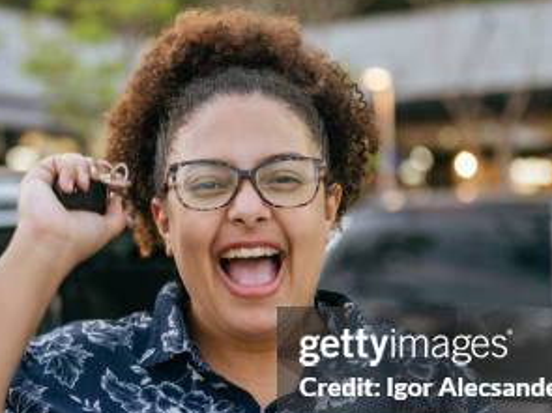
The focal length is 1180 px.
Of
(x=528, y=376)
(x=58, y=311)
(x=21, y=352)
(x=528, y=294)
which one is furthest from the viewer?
(x=528, y=294)

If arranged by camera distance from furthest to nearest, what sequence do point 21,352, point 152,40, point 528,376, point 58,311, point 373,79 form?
point 373,79 > point 58,311 > point 152,40 > point 528,376 > point 21,352

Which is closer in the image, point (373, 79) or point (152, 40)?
point (152, 40)

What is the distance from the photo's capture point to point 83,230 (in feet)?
5.57

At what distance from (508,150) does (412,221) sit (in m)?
22.4

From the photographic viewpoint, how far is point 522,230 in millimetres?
6895

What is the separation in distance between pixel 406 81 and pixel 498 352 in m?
27.6

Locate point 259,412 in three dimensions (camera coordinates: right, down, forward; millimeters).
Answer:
(-25, 312, 1789)

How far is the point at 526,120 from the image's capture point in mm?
30866

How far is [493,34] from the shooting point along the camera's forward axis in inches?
1099

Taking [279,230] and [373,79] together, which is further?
[373,79]

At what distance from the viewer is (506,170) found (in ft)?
96.5

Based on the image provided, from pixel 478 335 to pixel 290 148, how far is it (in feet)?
1.37

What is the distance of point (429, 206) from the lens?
725 cm

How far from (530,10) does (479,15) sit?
3.72ft

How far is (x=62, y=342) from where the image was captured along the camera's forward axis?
1.83 m

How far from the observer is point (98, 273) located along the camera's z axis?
3133 millimetres

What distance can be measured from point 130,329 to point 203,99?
0.40 metres

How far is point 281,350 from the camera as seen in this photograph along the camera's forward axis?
183 cm

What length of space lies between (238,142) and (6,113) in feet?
73.3

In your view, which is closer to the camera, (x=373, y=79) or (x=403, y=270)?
(x=403, y=270)

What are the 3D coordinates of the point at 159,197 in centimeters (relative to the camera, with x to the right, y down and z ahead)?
(-20, -2, 201)

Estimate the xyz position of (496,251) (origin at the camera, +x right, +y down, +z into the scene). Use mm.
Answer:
(1254, 258, 6871)
